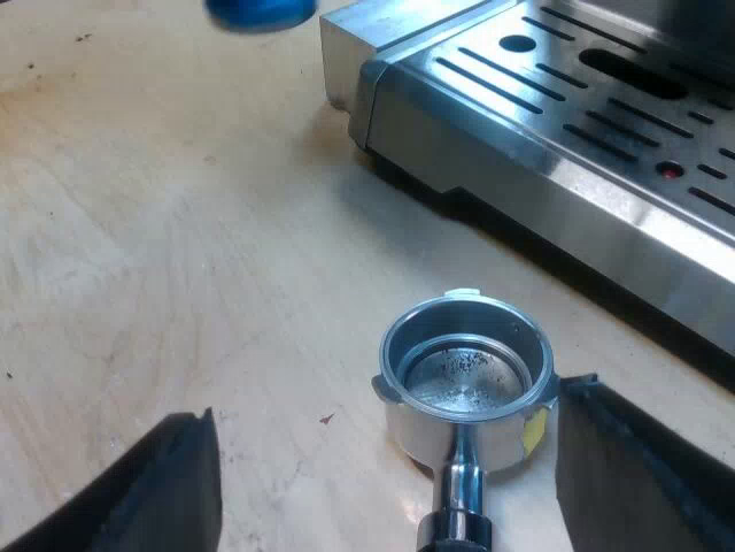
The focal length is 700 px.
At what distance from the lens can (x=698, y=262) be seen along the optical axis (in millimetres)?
253

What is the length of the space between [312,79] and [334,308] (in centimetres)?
20.1

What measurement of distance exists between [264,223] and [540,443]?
0.573ft

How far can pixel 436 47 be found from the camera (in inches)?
14.08

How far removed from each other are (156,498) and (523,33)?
33.3 cm

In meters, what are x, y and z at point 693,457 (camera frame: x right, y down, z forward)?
(0.038, 0.020, 0.085)

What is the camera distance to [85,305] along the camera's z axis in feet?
1.043

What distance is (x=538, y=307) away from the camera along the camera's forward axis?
0.309 m

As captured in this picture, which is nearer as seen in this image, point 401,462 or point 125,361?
point 401,462

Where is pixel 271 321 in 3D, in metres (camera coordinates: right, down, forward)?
(-0.047, 0.014, 0.308)

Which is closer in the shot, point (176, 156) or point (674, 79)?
point (674, 79)

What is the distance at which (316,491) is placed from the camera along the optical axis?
0.251m

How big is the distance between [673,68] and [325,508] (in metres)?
0.262

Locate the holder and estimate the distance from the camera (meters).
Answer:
(464, 378), 0.260 meters

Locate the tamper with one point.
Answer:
(258, 12)

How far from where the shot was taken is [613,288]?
0.294 metres

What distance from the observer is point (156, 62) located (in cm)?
47.3

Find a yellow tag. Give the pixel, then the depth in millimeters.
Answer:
(535,432), 236 millimeters

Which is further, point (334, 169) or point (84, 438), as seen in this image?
point (334, 169)

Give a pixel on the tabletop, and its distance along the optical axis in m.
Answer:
[172, 230], 0.352 m

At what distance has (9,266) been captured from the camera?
337 millimetres
